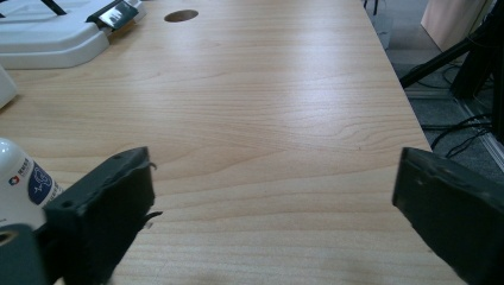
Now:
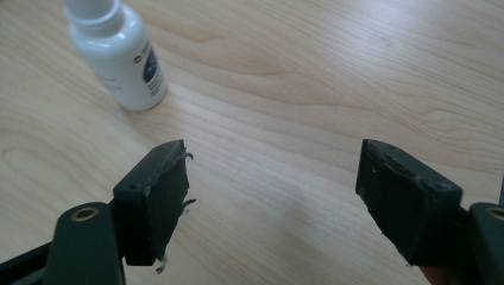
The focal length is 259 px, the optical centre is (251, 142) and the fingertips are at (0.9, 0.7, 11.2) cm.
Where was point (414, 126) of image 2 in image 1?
[332, 147]
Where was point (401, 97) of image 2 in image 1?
[310, 129]
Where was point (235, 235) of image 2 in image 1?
out of view
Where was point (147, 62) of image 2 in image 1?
[32, 181]
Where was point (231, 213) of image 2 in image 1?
out of view
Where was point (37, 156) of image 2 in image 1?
out of view
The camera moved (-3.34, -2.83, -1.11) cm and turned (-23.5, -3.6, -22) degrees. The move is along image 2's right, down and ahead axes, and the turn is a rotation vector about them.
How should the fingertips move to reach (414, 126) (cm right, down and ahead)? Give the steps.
Match in image 1: (332, 147)
Lens distortion: small
With the camera's turn undone = (332, 147) rotated by (23.5, 3.6, 22) degrees = (368, 74)
Disparity in y = 74 - 126 = -52 px
Pixels from centre = 74 - 142 = -68 px
Depth = (focal length × move down - pixels from centre × move ahead) / disparity = (259 × (-2.83) - (-68) × (-1.11)) / (-52) = (-732.97 - 75.48) / (-52) = -808.45 / (-52) = 15.5 cm
Right of the camera = (x - centre x) × depth / focal length = (414 - 251) × 15.5 / 259 = 9.8 cm
Down from the camera = (y - centre y) × depth / focal length = (126 - 142) × 15.5 / 259 = -1.0 cm
Offset = (right, down, depth) - fingertips = (9.8, -1.0, 15.5) - (0.9, 0.7, 11.2) = (8.9, -1.7, 4.3) cm
If I closed now, would that point be between the fingertips? no
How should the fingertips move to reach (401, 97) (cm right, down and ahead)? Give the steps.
Match in image 1: (310, 129)
Lens distortion: small
With the camera's turn undone = (310, 129) rotated by (23.5, 3.6, 22) degrees = (356, 46)
Disparity in y = 46 - 97 = -51 px
Pixels from centre = 46 - 142 = -96 px
Depth = (focal length × move down - pixels from centre × move ahead) / disparity = (259 × (-2.83) - (-96) × (-1.11)) / (-51) = (-732.97 - 106.56) / (-51) = -839.53 / (-51) = 16.5 cm
Right of the camera = (x - centre x) × depth / focal length = (401 - 251) × 16.5 / 259 = 9.6 cm
Down from the camera = (y - centre y) × depth / focal length = (97 - 142) × 16.5 / 259 = -2.9 cm
Offset = (right, down, depth) - fingertips = (9.6, -2.9, 16.5) - (0.9, 0.7, 11.2) = (8.7, -3.6, 5.3) cm
If I closed now, would that point be between the fingertips? no
